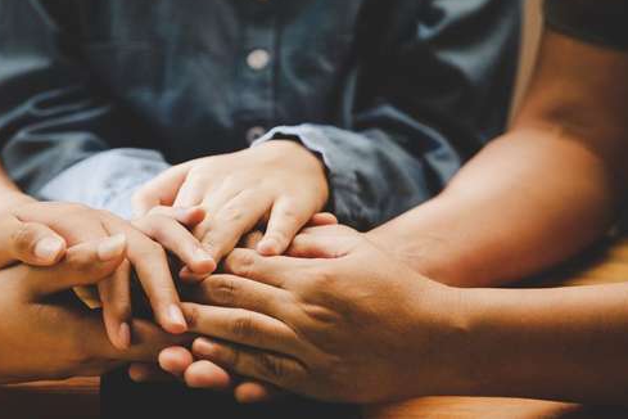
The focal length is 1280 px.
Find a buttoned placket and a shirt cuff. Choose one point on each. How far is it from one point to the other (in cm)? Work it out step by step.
Buttoned placket: at (261, 18), depth ≈ 92.3 cm
Shirt cuff: at (105, 180), depth ≈ 85.3 cm
Difference in the image plane ≈ 15.6 cm
Depth difference = 92.3 - 85.3 = 7.0 cm
Total distance = √(difference in the image plane² + depth difference²) = √(15.6² + 7.0²) = 17.1 cm
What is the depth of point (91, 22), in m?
0.945
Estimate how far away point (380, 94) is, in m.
0.936
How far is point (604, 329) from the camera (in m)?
0.704
